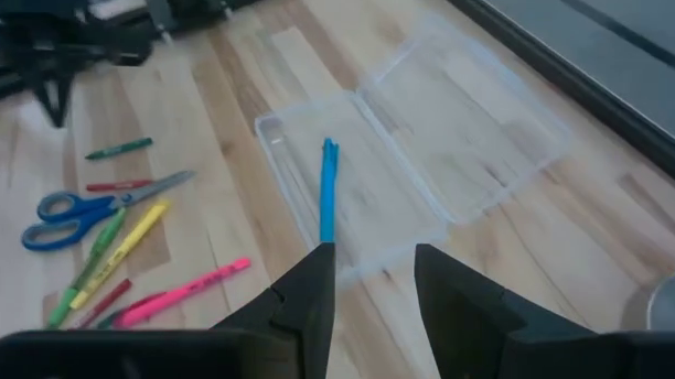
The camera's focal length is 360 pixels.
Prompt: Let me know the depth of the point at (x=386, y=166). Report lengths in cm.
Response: 40.5 cm

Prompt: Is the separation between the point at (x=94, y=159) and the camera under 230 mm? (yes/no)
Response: no

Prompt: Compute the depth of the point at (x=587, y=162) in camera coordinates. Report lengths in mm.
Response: 377 mm

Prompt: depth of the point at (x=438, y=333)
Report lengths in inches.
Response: 3.4 in

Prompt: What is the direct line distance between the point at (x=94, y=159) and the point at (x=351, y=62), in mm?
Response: 366 mm

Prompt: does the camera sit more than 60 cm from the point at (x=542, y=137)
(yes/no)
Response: no

